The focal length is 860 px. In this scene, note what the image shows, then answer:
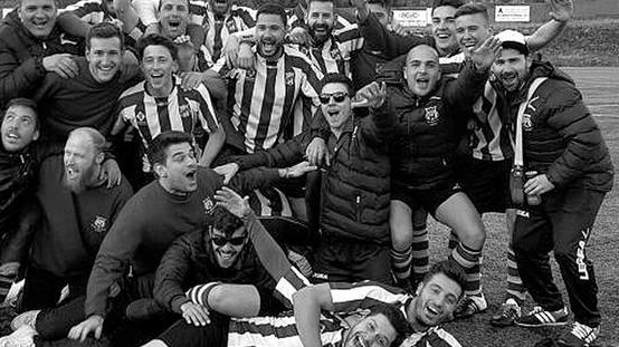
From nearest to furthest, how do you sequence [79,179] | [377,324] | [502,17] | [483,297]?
1. [377,324]
2. [79,179]
3. [483,297]
4. [502,17]

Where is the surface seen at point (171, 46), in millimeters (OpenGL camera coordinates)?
(-832, 769, -5171)

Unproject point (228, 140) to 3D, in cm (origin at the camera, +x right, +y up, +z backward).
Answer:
(-54, 22, -571)

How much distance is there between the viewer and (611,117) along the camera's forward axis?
17.2 m

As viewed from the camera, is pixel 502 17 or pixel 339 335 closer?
pixel 339 335

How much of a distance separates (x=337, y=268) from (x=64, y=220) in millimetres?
1620

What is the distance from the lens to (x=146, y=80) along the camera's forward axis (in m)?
5.24

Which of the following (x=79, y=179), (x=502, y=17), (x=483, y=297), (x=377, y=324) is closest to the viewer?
(x=377, y=324)

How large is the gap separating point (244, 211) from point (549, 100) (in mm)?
1814

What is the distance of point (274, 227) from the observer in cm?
537

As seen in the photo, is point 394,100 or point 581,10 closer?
point 394,100

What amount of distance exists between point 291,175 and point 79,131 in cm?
139

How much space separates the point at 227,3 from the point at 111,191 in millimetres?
2144

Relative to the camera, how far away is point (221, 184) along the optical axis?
16.1 feet

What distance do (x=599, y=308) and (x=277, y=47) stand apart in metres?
2.59

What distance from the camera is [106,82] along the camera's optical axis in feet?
16.8

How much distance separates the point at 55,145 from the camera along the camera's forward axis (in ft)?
16.6

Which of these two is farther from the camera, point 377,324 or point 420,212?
point 420,212

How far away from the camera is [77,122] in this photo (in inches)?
201

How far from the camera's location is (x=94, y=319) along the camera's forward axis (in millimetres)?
4254

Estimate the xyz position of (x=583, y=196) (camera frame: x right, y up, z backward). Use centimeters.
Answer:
(148, -13, -481)

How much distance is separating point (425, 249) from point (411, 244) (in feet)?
1.17

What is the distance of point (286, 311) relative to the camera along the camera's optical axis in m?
4.63
